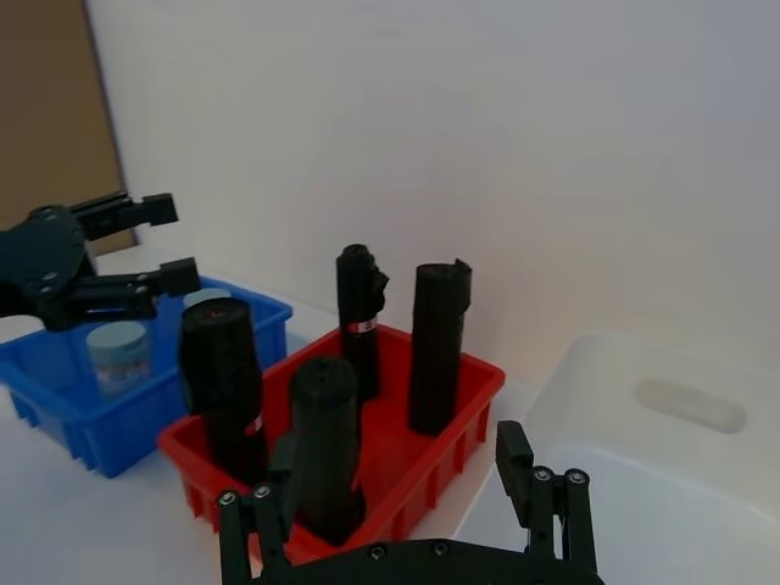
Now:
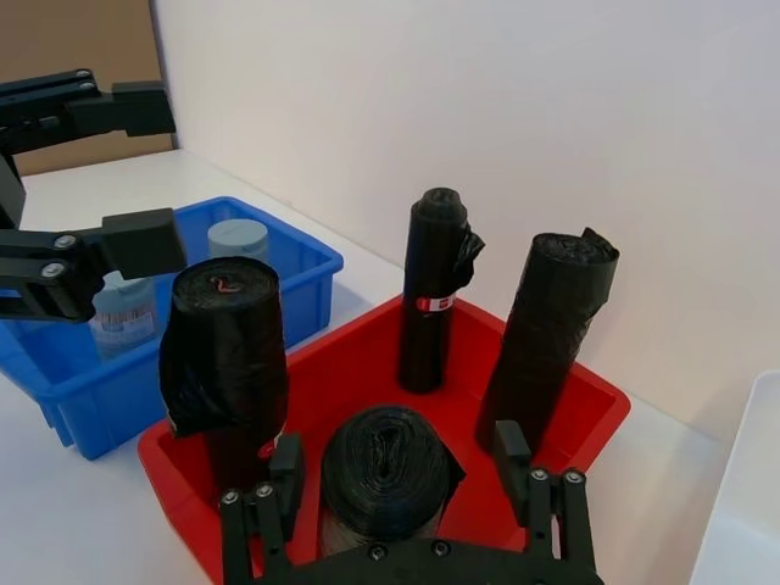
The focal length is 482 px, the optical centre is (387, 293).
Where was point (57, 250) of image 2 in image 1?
[139, 280]
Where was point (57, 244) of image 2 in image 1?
[139, 278]
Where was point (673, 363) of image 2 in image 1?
[545, 351]
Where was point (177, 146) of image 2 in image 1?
[138, 243]
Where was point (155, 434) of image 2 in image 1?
[169, 432]
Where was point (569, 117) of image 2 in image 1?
[441, 187]
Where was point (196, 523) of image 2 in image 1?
[208, 476]
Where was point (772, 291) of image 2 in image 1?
[588, 286]
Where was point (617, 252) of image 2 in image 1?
[470, 269]
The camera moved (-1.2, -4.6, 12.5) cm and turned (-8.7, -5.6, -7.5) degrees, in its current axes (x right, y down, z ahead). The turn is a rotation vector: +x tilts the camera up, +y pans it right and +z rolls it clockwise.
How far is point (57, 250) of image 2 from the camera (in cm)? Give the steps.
Match in image 1: (139, 280)
Lens distortion: small
Corrected for the turn = (139, 280) rotated by (8.7, 5.6, 7.5) degrees = (200, 179)
Parallax in x = 200 - 57 = 143 px
Pixels from centre = 200 - 387 = -187 px
Depth = (focal length · move right - pixels from centre · move ahead) / parallax = (482 · (-1.2) - (-187) · 12.5) / 143 = (-578.4 - (-2337.5)) / 143 = 1759.1 / 143 = 12.3 cm
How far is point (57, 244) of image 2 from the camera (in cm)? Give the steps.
Match in image 1: (139, 278)
Lens distortion: small
Corrected for the turn = (139, 278) rotated by (8.7, 5.6, 7.5) degrees = (200, 177)
Parallax in x = 200 - 57 = 143 px
Pixels from centre = 200 - 387 = -187 px
Depth = (focal length · move right - pixels from centre · move ahead) / parallax = (482 · (-1.2) - (-187) · 12.5) / 143 = (-578.4 - (-2337.5)) / 143 = 1759.1 / 143 = 12.3 cm
